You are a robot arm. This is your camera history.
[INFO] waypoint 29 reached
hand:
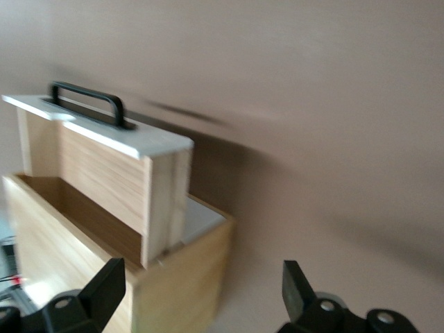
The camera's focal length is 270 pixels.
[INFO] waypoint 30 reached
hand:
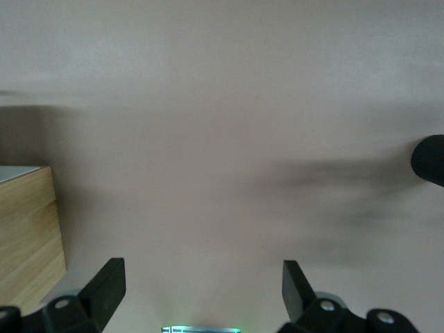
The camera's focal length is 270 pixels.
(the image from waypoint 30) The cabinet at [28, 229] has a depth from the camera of 49.5 cm.
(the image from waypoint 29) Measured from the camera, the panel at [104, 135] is 29.5 cm away.
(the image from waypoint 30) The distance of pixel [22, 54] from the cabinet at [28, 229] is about 33.1 cm.
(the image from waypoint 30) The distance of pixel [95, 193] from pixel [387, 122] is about 61.8 cm.
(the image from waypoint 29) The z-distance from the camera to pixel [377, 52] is 28.3 cm.
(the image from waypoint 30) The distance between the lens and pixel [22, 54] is 50.6 cm.
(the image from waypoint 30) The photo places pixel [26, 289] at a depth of 49.6 cm.
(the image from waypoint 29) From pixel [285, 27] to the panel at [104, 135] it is 25.4 cm.
